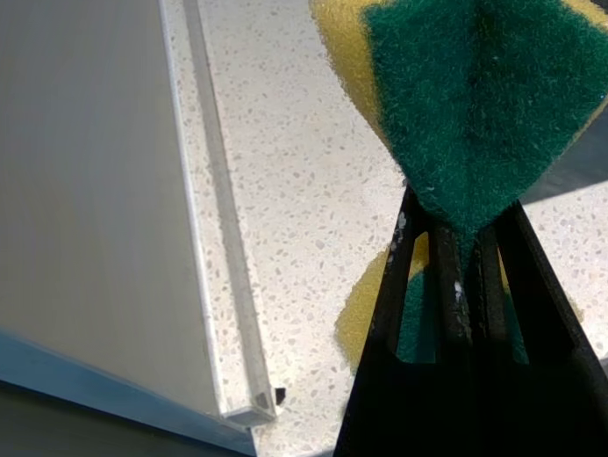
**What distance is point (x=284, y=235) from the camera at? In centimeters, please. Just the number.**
34.4

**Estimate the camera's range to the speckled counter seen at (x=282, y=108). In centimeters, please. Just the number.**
38.7

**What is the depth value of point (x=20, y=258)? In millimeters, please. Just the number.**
163

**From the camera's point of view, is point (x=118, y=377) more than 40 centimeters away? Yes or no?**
No.

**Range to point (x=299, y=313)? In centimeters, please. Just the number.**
32.2

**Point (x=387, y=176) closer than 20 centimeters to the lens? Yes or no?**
No.

